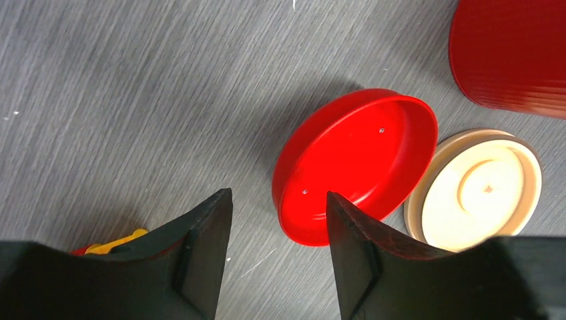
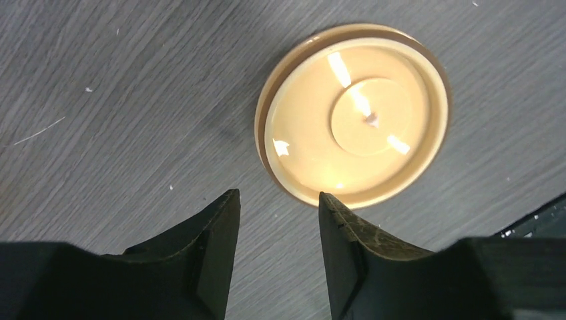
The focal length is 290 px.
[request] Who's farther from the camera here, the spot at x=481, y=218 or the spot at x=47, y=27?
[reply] the spot at x=481, y=218
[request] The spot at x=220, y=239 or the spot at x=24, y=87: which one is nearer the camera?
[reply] the spot at x=220, y=239
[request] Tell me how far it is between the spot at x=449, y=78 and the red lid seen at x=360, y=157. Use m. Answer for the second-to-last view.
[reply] about 0.088 metres
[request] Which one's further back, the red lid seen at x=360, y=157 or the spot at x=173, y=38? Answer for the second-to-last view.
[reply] the red lid seen at x=360, y=157
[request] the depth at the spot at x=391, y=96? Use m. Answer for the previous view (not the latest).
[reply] about 0.142 metres
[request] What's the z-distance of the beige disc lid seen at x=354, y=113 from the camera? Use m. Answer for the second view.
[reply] about 0.162 metres
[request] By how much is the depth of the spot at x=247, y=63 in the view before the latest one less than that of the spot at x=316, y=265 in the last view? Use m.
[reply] 0.061 metres
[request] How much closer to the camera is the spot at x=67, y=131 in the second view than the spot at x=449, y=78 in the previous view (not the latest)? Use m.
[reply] 0.040 metres
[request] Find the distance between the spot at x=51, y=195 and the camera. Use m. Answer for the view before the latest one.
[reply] about 0.183 metres
